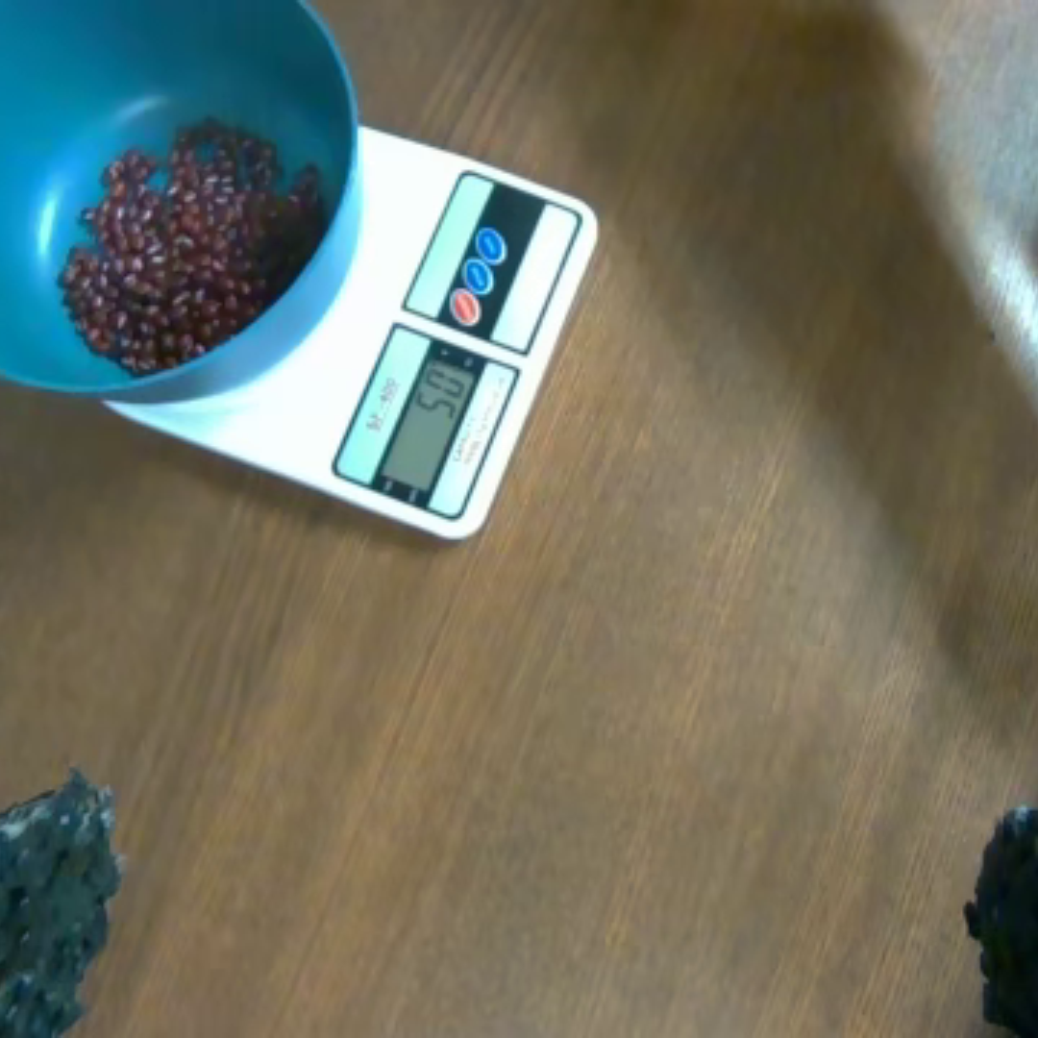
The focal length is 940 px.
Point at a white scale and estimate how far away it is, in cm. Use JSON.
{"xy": [382, 416], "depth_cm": 37.5}
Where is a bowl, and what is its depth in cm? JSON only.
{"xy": [61, 82], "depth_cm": 36.1}
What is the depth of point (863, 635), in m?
0.364
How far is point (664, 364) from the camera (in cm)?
39.4
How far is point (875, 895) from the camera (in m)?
0.344
